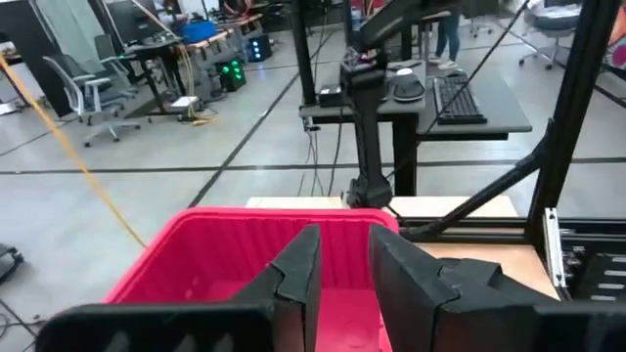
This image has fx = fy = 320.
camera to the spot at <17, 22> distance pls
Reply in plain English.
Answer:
That's 14.7 feet.
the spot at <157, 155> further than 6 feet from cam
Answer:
Yes
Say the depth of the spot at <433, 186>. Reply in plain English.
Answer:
It's roughly 8.0 feet from the lens.
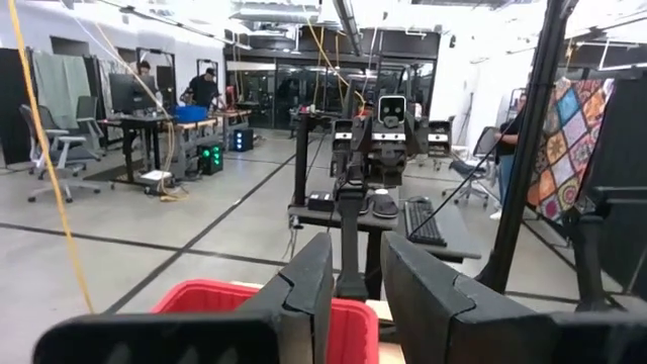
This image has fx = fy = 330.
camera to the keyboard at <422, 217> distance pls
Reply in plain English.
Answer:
That's 5.3 feet.
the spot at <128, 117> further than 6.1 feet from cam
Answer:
Yes
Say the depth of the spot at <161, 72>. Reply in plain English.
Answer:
It's roughly 18.4 feet from the lens.
